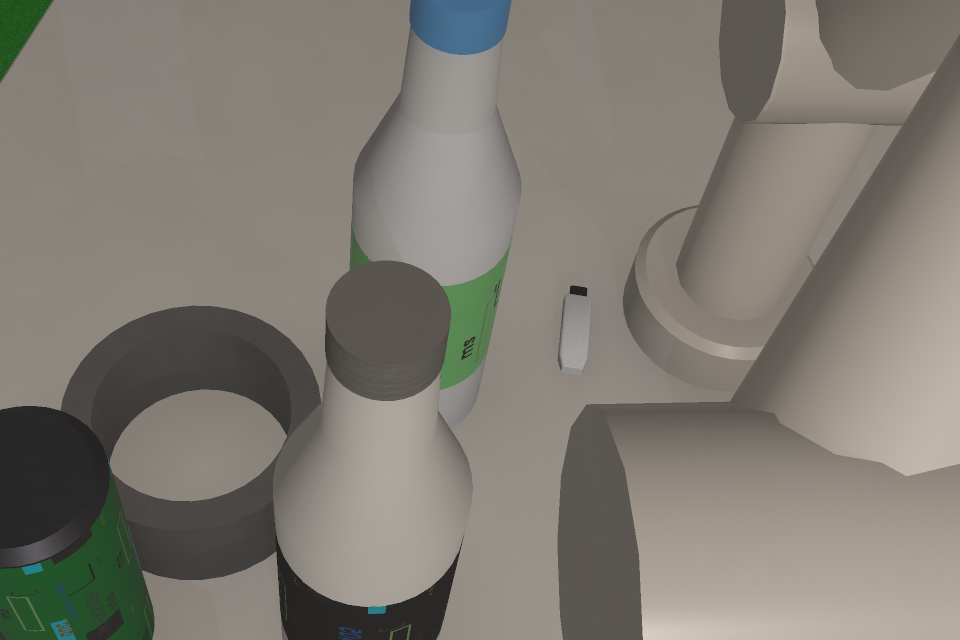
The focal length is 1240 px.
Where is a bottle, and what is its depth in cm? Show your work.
Pixel: (373, 470)
Opposite edges: (281, 450), (463, 450)
Span in the image = 463 − 281 = 182 px
Physical span ≈ 5.3 cm
Depth = focal length × physical span / span in the image = 1240 × 5.3 / 182 = 36.1 cm
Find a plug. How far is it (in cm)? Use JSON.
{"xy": [575, 331], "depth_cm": 57.0}
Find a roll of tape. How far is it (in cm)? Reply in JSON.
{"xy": [181, 366], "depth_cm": 52.2}
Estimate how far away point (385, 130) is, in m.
0.41
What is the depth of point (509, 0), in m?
0.36
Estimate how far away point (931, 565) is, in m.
0.20
